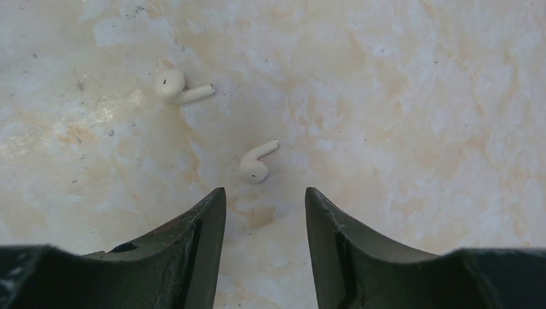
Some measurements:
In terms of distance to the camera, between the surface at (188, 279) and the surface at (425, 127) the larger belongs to the surface at (425, 127).
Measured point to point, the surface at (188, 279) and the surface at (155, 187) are 93 millimeters apart.
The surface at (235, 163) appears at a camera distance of 173 millimeters.
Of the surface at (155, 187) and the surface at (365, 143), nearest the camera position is the surface at (155, 187).
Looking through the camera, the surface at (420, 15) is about 212 millimeters away.
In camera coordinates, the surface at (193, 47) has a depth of 157 millimeters.
